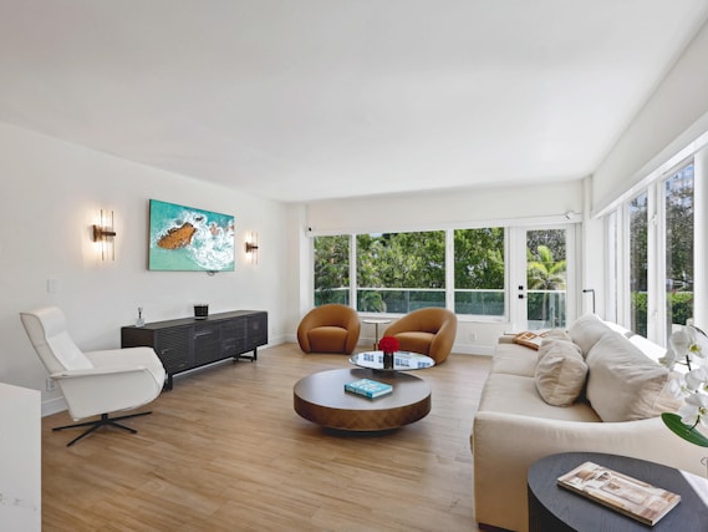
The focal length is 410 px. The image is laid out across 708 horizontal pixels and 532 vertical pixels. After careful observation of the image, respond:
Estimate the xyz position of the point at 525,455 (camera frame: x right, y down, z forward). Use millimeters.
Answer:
(759, 839, 1840)

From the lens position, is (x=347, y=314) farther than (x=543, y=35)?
Yes

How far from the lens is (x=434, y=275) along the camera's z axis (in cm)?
658

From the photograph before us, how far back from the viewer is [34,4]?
1.83 m

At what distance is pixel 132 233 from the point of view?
174 inches

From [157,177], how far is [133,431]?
287 cm

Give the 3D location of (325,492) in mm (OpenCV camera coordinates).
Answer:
(-164, 1284, 2318)

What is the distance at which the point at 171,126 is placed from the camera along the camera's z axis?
133 inches

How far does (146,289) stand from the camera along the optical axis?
456cm

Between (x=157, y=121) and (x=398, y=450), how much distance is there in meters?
3.13

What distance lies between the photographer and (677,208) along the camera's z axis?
293 cm

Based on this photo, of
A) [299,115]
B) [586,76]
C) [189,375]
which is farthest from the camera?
[189,375]

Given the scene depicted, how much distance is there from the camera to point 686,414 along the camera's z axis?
1.23m

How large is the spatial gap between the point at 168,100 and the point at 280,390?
2896mm

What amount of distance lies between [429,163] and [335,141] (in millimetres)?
1303

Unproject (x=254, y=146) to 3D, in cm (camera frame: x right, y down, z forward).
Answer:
(-96, -115, 392)

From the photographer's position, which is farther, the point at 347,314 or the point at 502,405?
the point at 347,314

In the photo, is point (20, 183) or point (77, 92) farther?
point (20, 183)

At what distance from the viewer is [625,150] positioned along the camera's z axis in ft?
11.9

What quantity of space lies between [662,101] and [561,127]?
87 cm

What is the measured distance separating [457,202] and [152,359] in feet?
15.3

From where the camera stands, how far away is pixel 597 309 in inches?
209

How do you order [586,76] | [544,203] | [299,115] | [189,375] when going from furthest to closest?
1. [544,203]
2. [189,375]
3. [299,115]
4. [586,76]
